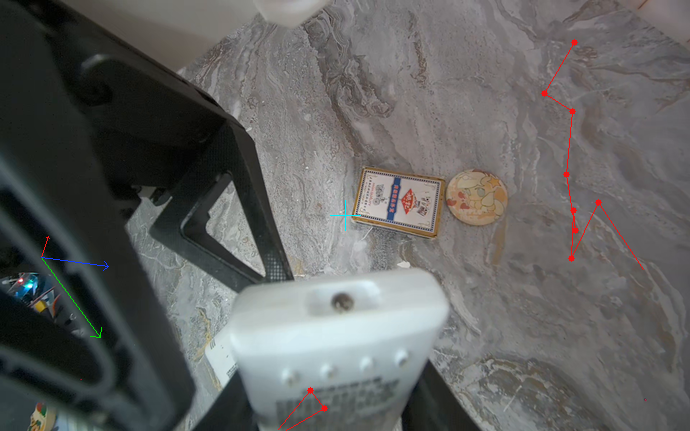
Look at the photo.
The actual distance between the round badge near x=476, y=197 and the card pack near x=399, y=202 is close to 8 centimeters.
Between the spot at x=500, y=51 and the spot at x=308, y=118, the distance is 25 centimeters.
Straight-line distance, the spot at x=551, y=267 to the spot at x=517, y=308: 5 centimeters.
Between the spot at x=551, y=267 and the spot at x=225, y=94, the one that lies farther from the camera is the spot at x=225, y=94.
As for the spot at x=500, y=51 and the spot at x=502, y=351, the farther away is the spot at x=500, y=51.
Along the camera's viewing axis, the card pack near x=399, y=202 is 25 centimeters out.
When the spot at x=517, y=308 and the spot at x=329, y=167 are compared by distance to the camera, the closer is the spot at x=517, y=308.
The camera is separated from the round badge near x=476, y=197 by 25 centimeters.
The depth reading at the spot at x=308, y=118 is 33 centimeters.
